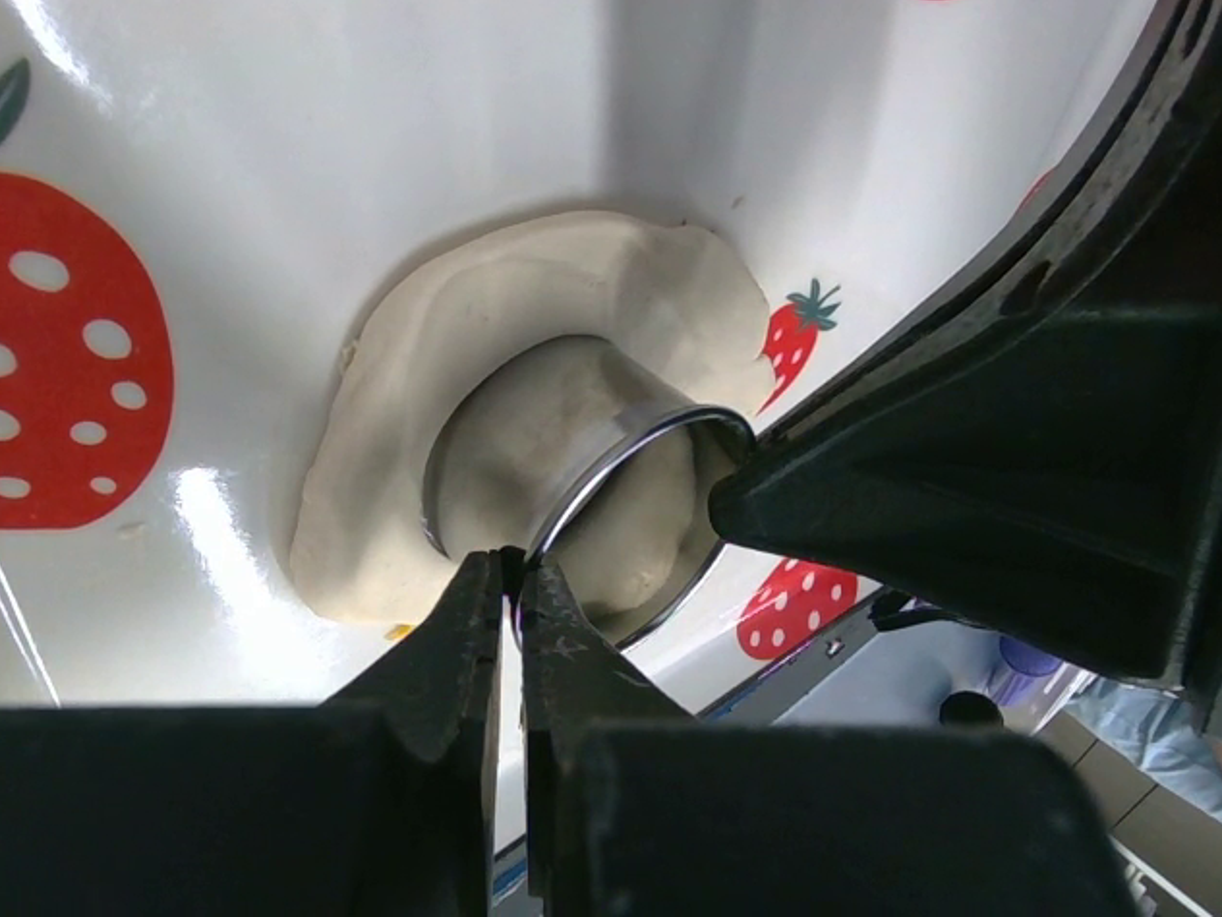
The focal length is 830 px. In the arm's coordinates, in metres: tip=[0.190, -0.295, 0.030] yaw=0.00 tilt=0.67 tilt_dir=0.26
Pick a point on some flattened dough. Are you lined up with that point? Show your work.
Flattened dough: at (364, 473)
Spot straight below the gripper: (457, 514)
Gap right in the picture ≈ -0.017 m
Gap up in the picture ≈ 0.018 m
Picture right, in the arm's axes = (cos(yaw), sin(yaw)) = (cos(0.00), sin(0.00)) = (1.000, 0.000)
Picture up, in the arm's axes = (-sin(yaw), cos(yaw)) = (0.000, 1.000)
Move = gap right * picture right + gap up * picture up = -0.017 * (1.000, 0.000) + 0.018 * (0.000, 1.000) = (-0.017, 0.018) m
Target = tip + move = (0.190, -0.295) + (-0.017, 0.018) = (0.173, -0.277) m
Distance to move = sqrt((-0.017)^2 + 0.018^2) = 0.025 m
Lined up (within 0.02 m)? 0.025 >= 0.02, so no
